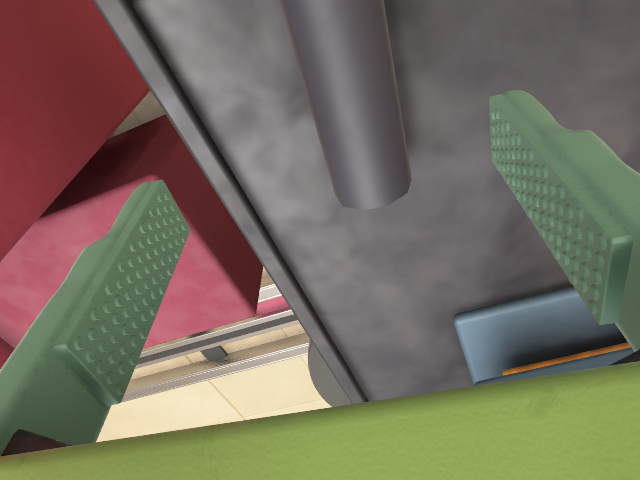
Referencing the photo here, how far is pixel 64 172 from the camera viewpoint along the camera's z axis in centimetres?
49.1

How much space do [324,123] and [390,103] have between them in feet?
0.087

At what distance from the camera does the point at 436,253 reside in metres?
0.254

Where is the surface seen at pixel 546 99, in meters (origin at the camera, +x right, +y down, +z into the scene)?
(0.102, -0.063, 0.200)

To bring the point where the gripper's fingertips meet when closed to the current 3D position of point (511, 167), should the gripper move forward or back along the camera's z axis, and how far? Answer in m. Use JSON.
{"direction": "back", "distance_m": 0.025}

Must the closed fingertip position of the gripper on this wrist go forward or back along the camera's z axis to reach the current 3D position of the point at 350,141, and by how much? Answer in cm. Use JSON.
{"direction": "forward", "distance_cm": 3.0}

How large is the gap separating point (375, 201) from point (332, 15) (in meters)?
0.075

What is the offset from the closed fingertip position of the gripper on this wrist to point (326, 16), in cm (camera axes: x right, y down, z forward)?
(0.1, -5.1, 0.2)

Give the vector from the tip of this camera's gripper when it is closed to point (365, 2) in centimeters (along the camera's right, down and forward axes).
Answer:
(1.4, -5.6, 0.3)

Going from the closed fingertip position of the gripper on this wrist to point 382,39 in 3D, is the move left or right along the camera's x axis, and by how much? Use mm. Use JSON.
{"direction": "right", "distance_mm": 21}

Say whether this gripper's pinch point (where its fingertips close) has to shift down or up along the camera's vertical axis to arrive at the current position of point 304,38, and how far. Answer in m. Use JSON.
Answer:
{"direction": "up", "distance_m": 0.048}

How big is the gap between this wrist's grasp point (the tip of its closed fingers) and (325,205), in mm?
90

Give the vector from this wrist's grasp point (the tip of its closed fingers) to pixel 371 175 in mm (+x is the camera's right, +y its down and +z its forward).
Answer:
(20, -4, 39)

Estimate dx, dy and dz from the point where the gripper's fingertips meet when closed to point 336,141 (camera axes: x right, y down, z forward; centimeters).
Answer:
(0.5, -1.7, 3.3)

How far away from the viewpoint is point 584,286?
0.089m

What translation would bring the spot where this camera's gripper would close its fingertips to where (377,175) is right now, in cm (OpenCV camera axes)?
(2.2, -0.4, 3.9)

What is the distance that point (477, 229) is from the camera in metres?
0.244

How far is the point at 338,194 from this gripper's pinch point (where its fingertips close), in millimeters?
56

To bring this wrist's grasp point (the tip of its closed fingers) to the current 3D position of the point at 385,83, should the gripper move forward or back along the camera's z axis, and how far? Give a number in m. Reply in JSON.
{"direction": "forward", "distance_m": 0.021}

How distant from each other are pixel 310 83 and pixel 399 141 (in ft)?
0.142
